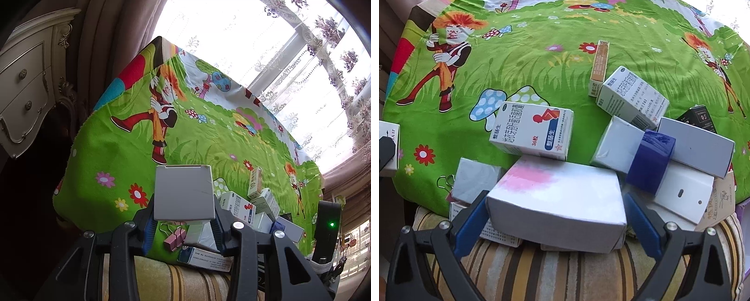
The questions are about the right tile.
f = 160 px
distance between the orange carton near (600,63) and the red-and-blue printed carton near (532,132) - 11 cm
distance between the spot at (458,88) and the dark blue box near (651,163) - 27 cm
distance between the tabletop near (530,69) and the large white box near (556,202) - 18 cm
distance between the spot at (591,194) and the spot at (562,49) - 21 cm
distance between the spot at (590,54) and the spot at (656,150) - 17 cm
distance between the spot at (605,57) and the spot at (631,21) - 21 cm
